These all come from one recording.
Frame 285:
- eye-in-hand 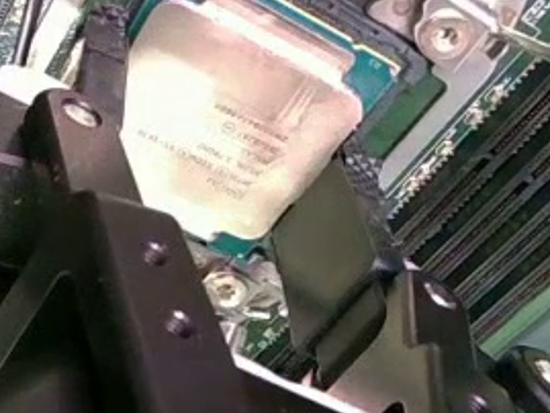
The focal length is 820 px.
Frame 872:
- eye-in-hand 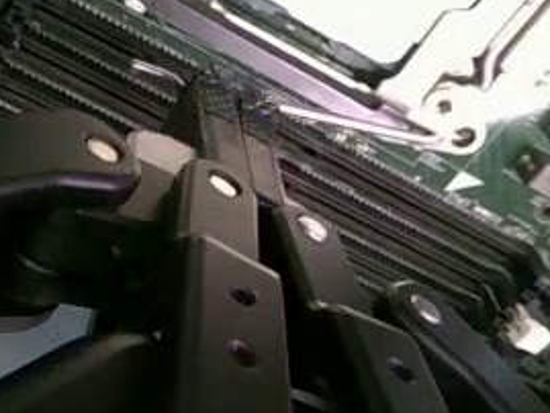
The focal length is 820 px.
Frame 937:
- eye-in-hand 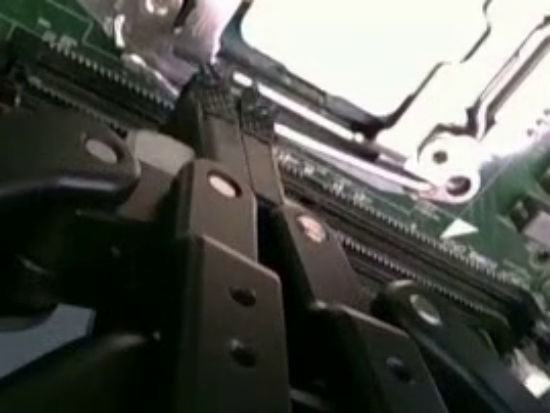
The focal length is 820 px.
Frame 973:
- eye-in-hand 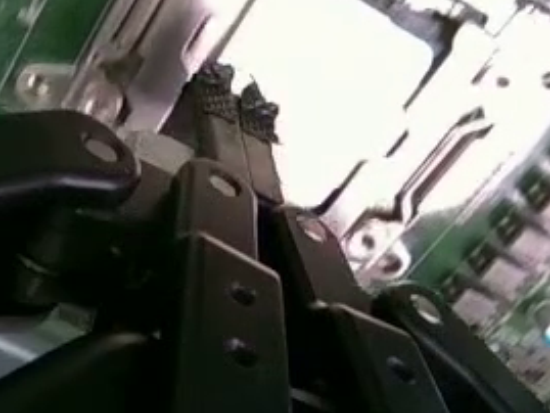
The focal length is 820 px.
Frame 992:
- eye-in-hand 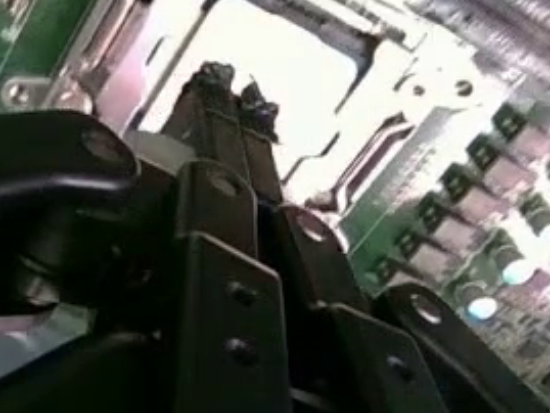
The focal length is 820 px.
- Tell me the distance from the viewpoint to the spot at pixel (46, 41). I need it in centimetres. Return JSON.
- {"estimate_cm": 18.7}
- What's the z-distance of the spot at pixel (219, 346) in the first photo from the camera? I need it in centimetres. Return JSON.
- {"estimate_cm": 7.8}
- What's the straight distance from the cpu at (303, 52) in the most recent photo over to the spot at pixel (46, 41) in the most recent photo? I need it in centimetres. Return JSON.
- {"estimate_cm": 6.1}
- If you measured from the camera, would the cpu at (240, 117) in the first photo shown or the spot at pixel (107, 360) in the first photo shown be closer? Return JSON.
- {"estimate": "spot at pixel (107, 360) in the first photo shown"}
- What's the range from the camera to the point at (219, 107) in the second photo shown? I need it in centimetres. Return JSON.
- {"estimate_cm": 15.0}
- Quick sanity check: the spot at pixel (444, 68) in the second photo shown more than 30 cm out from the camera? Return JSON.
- {"estimate": false}
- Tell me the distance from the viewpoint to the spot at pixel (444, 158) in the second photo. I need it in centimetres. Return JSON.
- {"estimate_cm": 19.4}
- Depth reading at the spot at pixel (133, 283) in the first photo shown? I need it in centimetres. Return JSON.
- {"estimate_cm": 7.8}
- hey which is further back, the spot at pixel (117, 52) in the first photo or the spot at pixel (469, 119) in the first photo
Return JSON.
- {"estimate": "spot at pixel (469, 119) in the first photo"}
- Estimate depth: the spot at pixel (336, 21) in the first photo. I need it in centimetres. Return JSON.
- {"estimate_cm": 14.3}
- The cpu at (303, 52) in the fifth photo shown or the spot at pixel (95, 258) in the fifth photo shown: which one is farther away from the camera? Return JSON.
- {"estimate": "cpu at (303, 52) in the fifth photo shown"}
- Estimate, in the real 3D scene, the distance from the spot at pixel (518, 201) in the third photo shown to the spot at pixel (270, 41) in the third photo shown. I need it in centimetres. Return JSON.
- {"estimate_cm": 7.5}
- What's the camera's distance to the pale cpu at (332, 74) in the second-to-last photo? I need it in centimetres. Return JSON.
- {"estimate_cm": 16.6}
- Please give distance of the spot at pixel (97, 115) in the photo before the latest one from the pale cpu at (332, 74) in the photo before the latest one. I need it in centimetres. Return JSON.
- {"estimate_cm": 4.9}
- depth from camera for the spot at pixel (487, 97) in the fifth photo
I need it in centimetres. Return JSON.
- {"estimate_cm": 21.0}
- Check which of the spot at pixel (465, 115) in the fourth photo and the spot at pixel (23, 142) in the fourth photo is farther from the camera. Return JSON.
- {"estimate": "spot at pixel (465, 115) in the fourth photo"}
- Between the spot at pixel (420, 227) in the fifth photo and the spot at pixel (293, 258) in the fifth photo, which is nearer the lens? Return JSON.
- {"estimate": "spot at pixel (293, 258) in the fifth photo"}
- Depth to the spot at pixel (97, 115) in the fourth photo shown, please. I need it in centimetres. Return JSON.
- {"estimate_cm": 16.7}
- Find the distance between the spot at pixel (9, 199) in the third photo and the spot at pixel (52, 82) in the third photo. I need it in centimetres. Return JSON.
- {"estimate_cm": 7.7}
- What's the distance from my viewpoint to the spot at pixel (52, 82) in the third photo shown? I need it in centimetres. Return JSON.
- {"estimate_cm": 16.4}
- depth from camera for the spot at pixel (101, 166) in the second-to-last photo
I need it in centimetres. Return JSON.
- {"estimate_cm": 10.9}
